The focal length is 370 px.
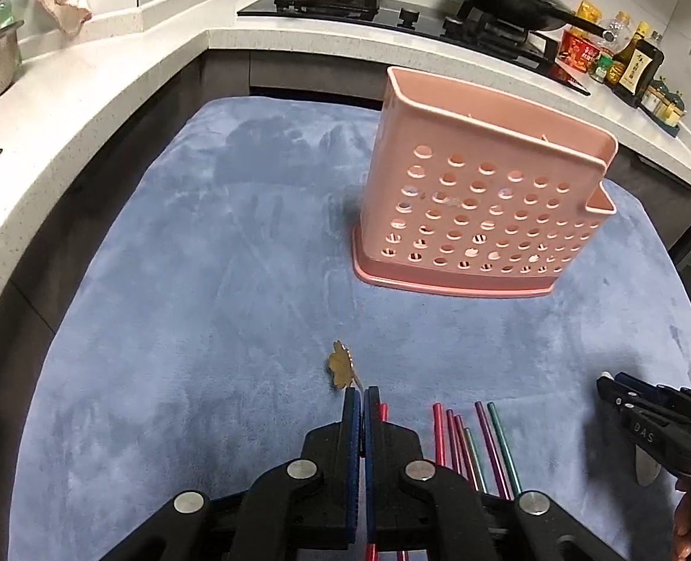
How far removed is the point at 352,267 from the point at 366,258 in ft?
0.066

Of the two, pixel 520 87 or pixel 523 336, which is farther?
pixel 520 87

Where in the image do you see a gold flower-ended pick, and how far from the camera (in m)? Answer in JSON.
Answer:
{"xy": [341, 371], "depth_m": 0.229}

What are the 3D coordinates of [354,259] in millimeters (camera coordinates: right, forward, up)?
(7, 288, 17)

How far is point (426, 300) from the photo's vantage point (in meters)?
0.276

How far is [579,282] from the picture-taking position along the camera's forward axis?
31.5 cm

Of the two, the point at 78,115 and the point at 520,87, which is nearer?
the point at 78,115

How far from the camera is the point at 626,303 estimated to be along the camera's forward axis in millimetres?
311

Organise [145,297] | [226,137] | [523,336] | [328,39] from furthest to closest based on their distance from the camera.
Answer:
[328,39] > [226,137] > [523,336] > [145,297]

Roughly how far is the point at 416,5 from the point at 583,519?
46.03 inches

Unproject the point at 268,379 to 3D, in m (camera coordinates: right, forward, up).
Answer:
(-0.049, 0.223, -0.062)

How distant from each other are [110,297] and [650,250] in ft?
2.061

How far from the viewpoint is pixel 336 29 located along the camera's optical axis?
1.732 ft

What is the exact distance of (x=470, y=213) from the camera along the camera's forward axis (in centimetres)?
21.7

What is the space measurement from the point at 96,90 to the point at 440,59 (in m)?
0.522

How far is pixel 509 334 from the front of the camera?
26.8 centimetres

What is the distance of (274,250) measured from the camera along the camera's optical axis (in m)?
0.285

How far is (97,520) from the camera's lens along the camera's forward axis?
149 mm
